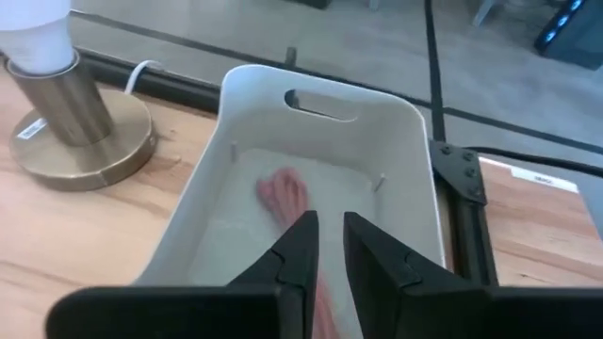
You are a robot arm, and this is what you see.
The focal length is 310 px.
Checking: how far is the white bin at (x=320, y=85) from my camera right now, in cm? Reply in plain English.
Relative to the camera, the white bin at (x=320, y=85) sits at a depth of 21.9 centimetres.
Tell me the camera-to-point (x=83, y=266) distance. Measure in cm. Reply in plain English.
The range from the camera to point (x=83, y=266) is 19.3 centimetres.
